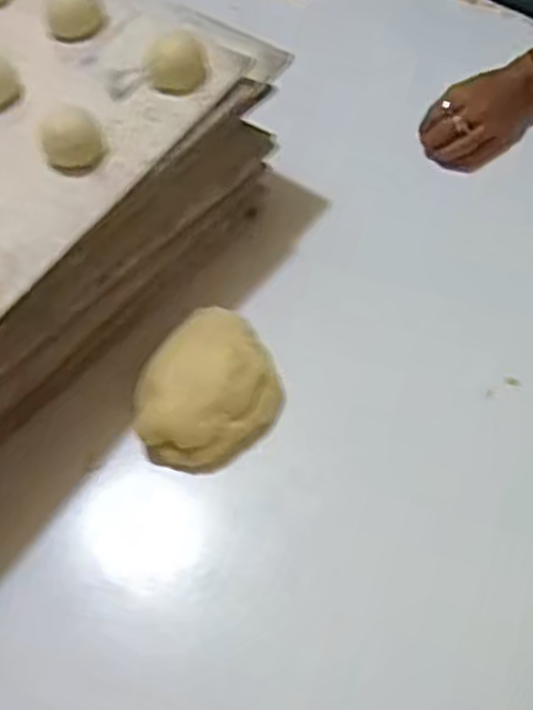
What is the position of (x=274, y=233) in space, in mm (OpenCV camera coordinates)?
(7, -125, 805)

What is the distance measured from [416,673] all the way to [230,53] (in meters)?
0.61

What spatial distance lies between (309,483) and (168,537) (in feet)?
0.52

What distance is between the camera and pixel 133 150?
0.62m

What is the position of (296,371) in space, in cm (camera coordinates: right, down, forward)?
(3.0, 1.8, 81.0)

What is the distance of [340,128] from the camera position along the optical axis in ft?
2.73

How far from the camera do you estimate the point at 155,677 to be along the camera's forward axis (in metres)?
0.75

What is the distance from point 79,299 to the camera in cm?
63.7

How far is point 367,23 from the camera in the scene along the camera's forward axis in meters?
0.97

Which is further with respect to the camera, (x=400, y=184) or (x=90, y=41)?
(x=400, y=184)

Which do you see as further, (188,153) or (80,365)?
(80,365)

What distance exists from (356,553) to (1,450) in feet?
1.22

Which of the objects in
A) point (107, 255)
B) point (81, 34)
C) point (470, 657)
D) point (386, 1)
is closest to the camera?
point (107, 255)

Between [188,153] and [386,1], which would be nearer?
[188,153]

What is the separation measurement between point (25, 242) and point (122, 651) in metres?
0.41

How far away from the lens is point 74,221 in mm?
581

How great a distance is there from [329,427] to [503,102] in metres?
0.38

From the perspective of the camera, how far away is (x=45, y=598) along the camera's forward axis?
0.71 meters

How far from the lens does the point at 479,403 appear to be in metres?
0.80

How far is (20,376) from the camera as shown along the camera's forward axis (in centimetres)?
63.6

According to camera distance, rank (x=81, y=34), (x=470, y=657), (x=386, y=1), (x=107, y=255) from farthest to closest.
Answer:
1. (x=386, y=1)
2. (x=470, y=657)
3. (x=81, y=34)
4. (x=107, y=255)

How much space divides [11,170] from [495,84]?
20.20 inches

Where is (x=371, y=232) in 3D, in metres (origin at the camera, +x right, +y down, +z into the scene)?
(0.108, -0.127, 0.822)
